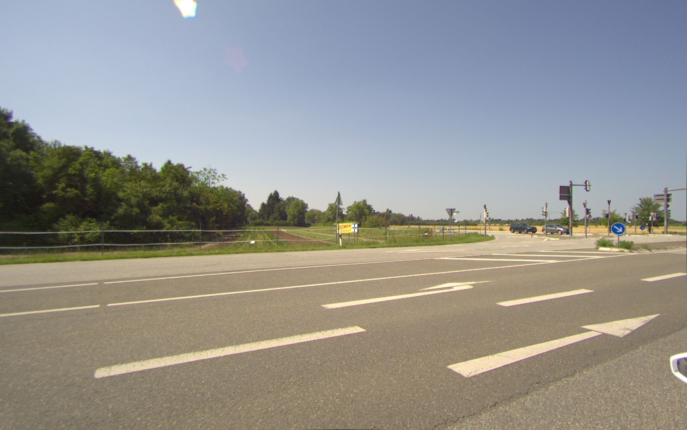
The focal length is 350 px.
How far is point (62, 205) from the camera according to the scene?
36.4m

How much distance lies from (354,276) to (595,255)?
11198 mm

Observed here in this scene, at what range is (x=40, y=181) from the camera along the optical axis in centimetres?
3632

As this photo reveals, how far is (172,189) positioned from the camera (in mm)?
51662

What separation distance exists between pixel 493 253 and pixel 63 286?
13.7m

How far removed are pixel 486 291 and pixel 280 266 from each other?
5.36 metres

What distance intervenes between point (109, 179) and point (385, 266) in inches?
1476

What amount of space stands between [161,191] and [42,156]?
14568 mm

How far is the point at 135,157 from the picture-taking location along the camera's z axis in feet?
150

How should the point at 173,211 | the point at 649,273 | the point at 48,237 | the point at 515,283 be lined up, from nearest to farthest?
the point at 515,283
the point at 649,273
the point at 48,237
the point at 173,211

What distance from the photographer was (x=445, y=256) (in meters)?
13.2

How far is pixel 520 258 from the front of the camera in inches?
501

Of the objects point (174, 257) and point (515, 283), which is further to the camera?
point (174, 257)

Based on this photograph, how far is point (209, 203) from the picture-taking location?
71.7 m

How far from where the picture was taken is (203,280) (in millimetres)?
7634

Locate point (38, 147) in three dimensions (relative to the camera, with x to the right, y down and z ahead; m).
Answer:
(-36.09, -7.88, 41.33)

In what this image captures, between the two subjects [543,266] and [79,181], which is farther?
[79,181]

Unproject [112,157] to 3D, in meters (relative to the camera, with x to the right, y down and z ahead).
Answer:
(-34.02, -8.41, 51.25)

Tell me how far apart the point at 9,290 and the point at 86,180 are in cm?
3889

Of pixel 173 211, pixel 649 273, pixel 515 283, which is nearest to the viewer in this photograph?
pixel 515 283

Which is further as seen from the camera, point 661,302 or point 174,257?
point 174,257

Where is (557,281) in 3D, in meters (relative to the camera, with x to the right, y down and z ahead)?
(5.09, 1.47, 8.50)

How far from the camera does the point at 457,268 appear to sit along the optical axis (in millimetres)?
10073
